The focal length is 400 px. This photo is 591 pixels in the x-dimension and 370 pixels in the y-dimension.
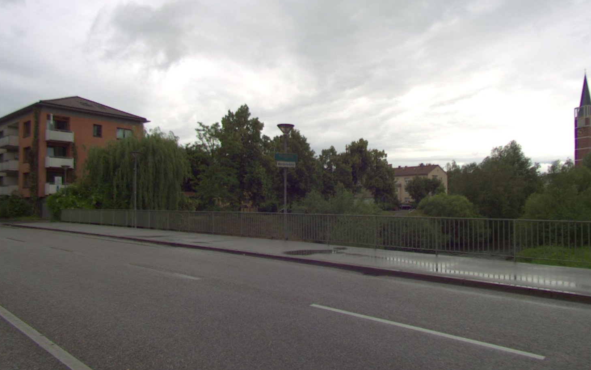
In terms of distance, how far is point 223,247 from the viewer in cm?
1334

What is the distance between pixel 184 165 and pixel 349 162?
37.6 meters

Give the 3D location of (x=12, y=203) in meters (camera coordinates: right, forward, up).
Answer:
(-28.95, 42.46, -1.80)

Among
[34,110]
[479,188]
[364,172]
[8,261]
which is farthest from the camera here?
[364,172]

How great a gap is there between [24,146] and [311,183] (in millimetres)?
35068

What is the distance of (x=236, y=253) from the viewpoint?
12.1 meters

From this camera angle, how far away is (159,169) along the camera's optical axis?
117 ft

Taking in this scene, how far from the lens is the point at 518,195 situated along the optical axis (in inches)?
2637

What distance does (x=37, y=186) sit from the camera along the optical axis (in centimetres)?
4327

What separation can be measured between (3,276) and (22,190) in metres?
45.6

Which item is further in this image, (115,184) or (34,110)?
(34,110)

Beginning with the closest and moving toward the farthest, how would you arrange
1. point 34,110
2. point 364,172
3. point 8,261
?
point 8,261 < point 34,110 < point 364,172

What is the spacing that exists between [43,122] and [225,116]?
19291 mm

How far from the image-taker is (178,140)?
1420 inches

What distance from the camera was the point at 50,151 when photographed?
147ft

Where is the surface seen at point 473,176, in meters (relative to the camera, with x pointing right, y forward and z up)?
(29.90, 66.60, 1.43)

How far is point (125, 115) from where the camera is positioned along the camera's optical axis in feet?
167

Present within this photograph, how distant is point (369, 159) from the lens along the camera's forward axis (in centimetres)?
7313

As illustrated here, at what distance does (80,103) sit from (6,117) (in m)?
8.14

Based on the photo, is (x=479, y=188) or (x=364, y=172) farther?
(x=364, y=172)

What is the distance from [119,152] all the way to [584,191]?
6128 cm

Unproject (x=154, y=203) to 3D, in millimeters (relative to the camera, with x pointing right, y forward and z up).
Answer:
(-12158, 35333, -1567)

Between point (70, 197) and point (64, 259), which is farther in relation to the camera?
point (70, 197)
